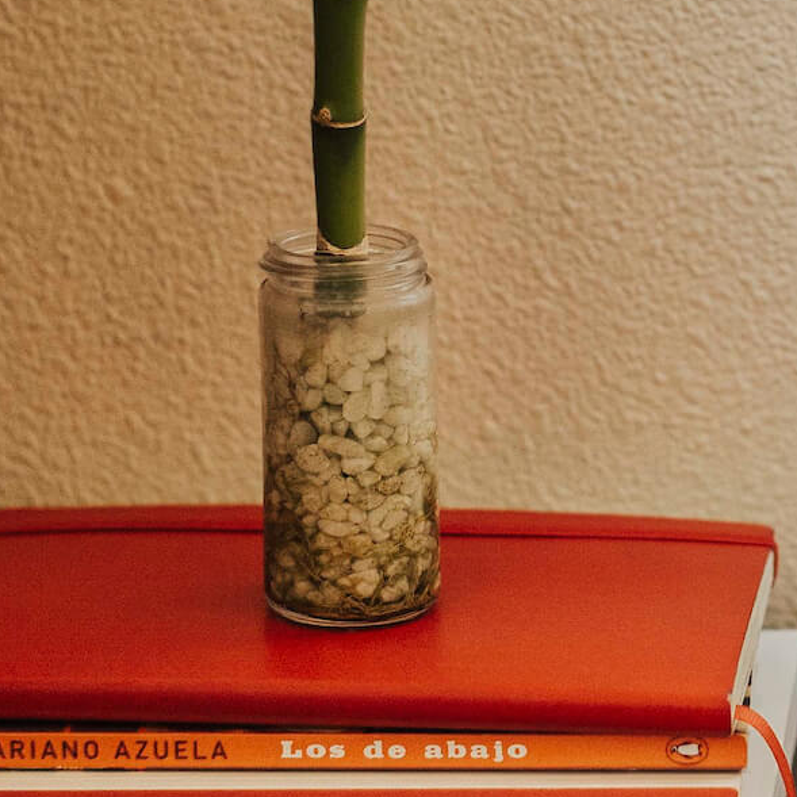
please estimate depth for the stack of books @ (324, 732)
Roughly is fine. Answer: Approximately 72cm.
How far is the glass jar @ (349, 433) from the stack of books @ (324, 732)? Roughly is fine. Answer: Approximately 7cm.
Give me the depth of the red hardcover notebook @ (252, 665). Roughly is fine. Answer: Approximately 73cm.
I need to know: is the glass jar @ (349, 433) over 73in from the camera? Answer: No.
